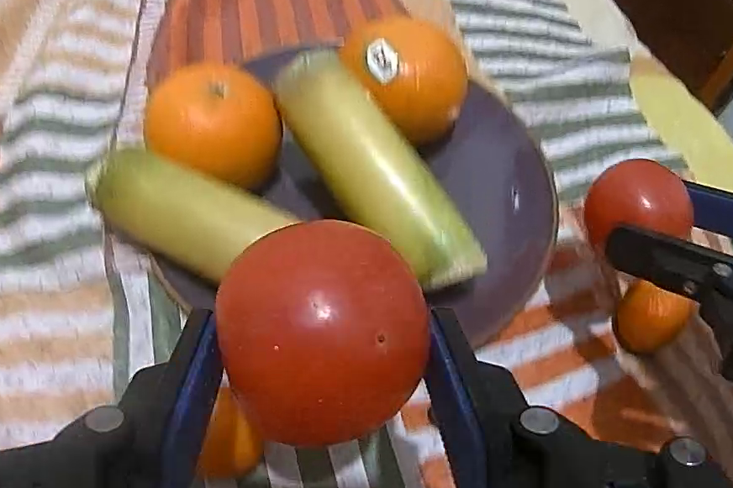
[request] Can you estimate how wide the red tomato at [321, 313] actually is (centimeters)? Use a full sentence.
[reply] The red tomato at [321, 313] measures 4.3 centimetres across.
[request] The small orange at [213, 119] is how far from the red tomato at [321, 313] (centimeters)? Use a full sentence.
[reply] The real-world distance between the red tomato at [321, 313] and the small orange at [213, 119] is approximately 13.7 centimetres.
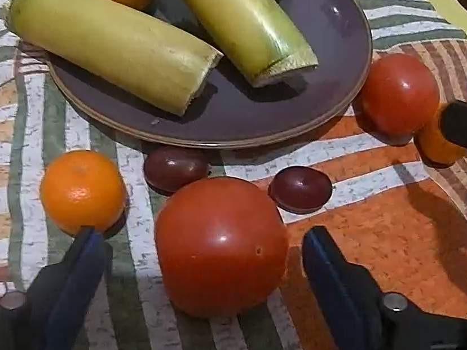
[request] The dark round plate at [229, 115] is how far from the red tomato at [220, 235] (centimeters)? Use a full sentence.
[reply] The real-world distance between the red tomato at [220, 235] and the dark round plate at [229, 115] is approximately 7.6 centimetres.
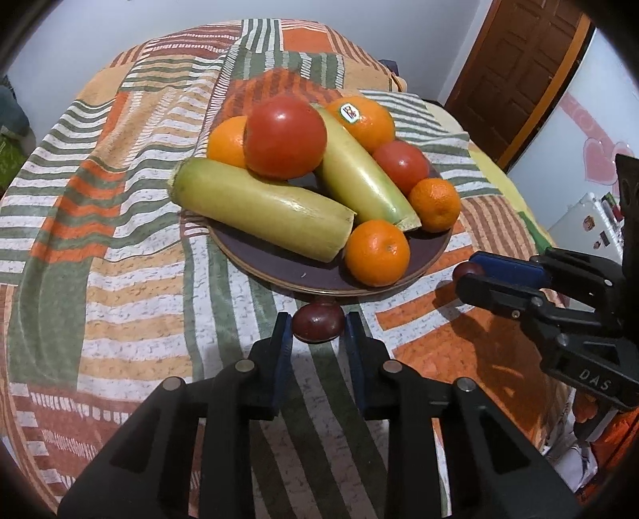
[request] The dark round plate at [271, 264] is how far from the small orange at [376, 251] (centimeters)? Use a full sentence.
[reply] The real-world distance between the small orange at [376, 251] and the dark round plate at [271, 264] is approximately 5.9 centimetres.
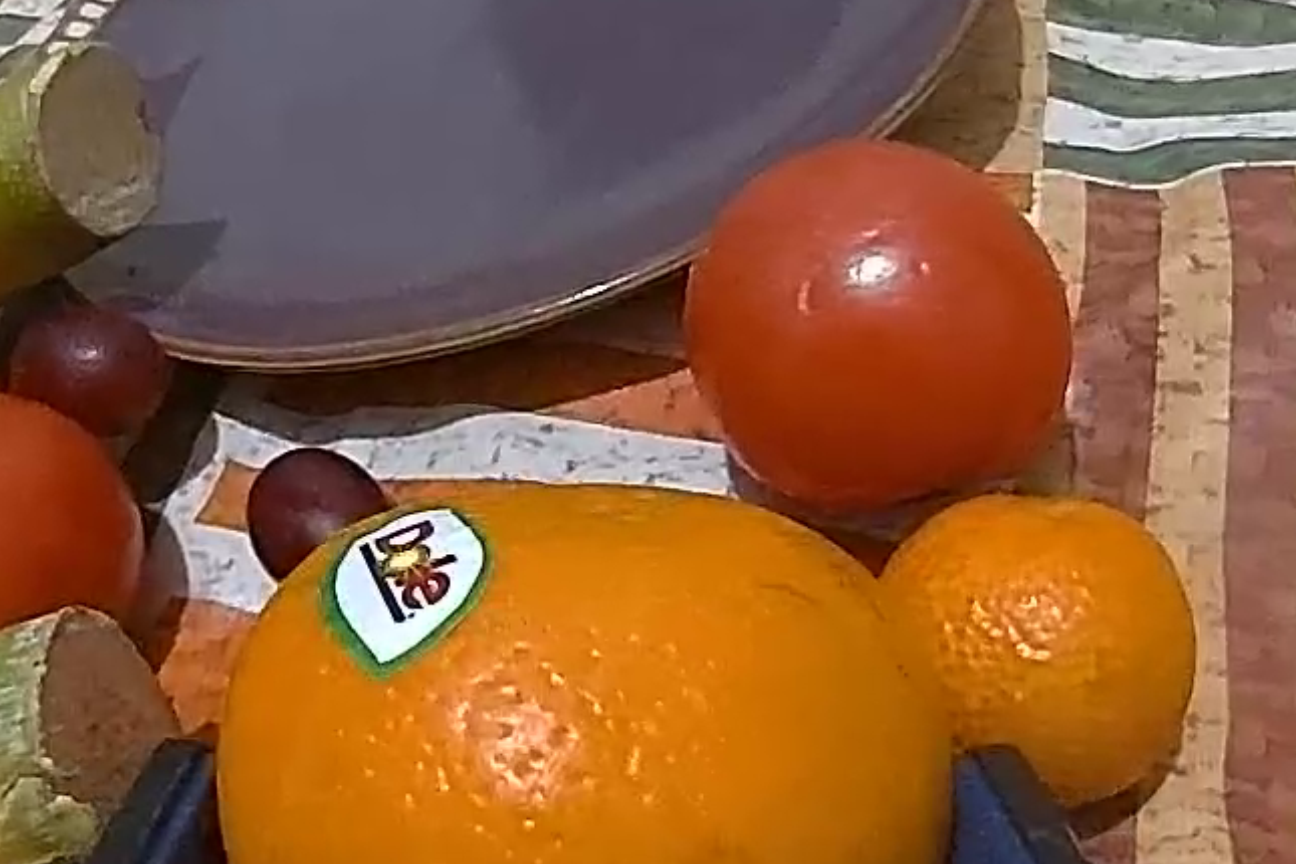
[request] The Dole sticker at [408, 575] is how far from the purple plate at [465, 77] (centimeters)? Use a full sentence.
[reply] The real-world distance between the purple plate at [465, 77] and the Dole sticker at [408, 575] is approximately 16.0 centimetres.
